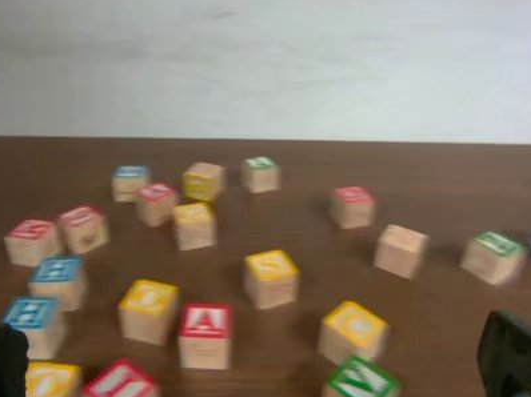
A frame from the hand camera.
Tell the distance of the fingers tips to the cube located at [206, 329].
approx. 19.6 cm

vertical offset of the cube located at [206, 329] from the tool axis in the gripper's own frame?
down by 13.2 cm

